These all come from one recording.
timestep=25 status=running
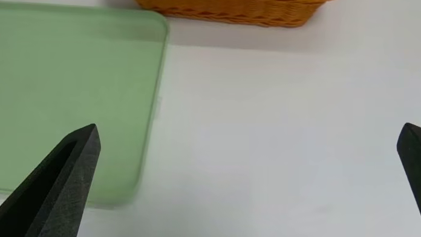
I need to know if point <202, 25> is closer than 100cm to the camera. Yes
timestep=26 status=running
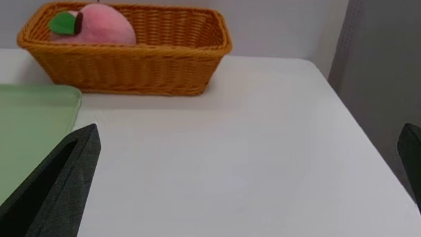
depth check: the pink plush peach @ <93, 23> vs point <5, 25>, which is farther Point <5, 25>
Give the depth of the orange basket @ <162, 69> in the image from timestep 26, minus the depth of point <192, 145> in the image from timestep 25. 11.5cm
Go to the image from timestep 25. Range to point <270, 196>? 41.6cm
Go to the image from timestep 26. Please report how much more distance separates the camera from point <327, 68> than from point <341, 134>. 27.0cm
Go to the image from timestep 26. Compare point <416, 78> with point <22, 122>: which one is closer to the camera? Point <22, 122>
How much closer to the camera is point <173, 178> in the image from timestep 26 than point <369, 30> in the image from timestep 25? 8.3cm
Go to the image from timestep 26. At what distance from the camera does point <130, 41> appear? 56.4cm
